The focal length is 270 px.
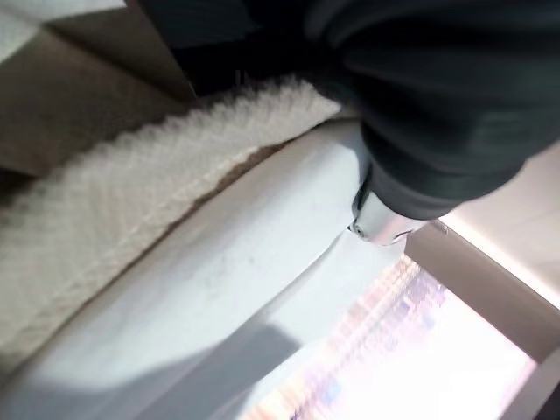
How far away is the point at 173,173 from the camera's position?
68 mm

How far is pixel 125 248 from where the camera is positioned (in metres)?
0.069

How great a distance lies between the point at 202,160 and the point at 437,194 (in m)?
0.060

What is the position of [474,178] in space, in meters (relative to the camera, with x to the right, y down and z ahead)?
(0.046, -0.011, 0.066)

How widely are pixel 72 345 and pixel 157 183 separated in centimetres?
4.4

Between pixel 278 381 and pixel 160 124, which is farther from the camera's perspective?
pixel 278 381

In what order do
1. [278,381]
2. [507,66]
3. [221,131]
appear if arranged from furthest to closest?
[278,381]
[221,131]
[507,66]

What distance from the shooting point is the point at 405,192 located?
0.070 meters

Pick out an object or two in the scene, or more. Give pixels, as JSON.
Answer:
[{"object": "cream textured blanket", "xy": [114, 201]}]

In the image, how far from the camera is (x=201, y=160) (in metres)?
0.069

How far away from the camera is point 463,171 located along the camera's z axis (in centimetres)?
6.3

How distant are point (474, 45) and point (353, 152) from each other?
1.36 inches

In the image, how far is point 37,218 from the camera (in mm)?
57

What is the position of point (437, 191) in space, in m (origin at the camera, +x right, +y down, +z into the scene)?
(0.038, -0.009, 0.068)

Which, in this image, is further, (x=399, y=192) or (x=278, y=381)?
(x=278, y=381)

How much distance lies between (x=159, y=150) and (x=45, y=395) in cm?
6.2

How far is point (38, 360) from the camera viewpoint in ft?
0.207

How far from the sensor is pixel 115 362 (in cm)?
6.8
